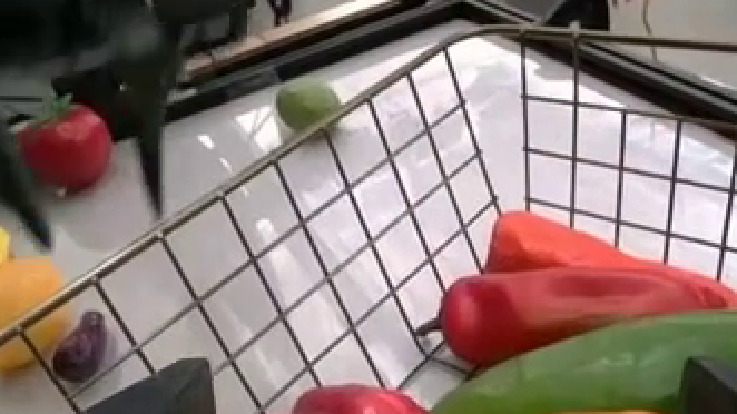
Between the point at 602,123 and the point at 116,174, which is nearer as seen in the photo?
the point at 602,123

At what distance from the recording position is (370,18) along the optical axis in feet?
2.530

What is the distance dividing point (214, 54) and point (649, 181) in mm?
482

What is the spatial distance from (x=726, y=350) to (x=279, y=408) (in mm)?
200

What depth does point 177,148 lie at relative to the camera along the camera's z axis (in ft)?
2.064

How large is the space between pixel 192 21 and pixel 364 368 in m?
0.182

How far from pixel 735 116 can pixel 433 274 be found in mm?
223

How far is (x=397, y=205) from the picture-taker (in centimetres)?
47.7

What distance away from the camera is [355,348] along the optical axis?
36.9 cm

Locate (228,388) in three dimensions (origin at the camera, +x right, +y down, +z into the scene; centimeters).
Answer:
(-7.2, 9.3, 36.4)

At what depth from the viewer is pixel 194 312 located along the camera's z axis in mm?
423

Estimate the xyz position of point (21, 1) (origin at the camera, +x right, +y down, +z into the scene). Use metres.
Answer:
(-0.139, -0.082, 0.297)

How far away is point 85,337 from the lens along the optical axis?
16.33 inches

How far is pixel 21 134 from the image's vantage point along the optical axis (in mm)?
578

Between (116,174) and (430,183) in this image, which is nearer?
(430,183)

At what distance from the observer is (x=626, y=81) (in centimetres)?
54.0

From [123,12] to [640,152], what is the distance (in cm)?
32.0

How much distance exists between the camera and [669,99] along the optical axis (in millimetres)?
508

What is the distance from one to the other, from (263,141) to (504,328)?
33.3 centimetres

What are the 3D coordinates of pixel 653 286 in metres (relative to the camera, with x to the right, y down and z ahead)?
(0.129, 0.036, 0.321)

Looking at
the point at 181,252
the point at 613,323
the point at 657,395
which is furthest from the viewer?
the point at 181,252

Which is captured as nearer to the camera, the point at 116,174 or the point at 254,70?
the point at 116,174

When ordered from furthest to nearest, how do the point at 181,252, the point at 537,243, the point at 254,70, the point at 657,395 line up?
the point at 254,70 > the point at 181,252 > the point at 537,243 > the point at 657,395
